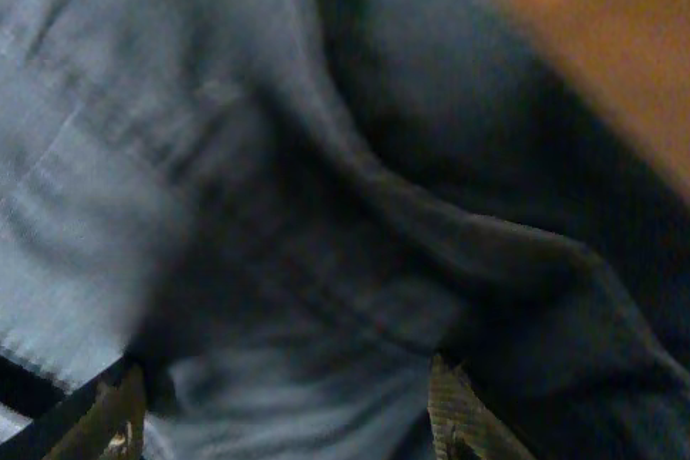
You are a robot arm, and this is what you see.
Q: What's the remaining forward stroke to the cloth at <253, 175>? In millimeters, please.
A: 31
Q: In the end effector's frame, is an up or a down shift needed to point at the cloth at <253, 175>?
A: up
